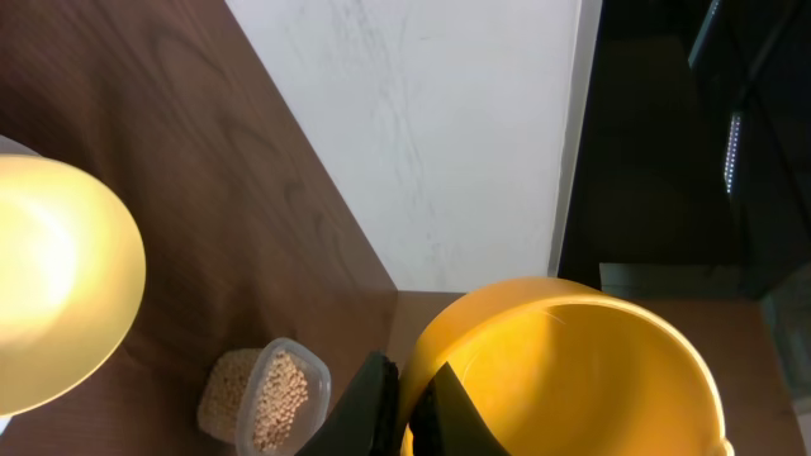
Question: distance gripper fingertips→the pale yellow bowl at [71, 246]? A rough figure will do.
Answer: The gap is 10 in.

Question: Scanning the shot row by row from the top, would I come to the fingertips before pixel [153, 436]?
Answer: Yes.

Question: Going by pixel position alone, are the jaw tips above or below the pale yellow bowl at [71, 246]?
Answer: In the camera image, the jaw tips are below the pale yellow bowl at [71, 246].

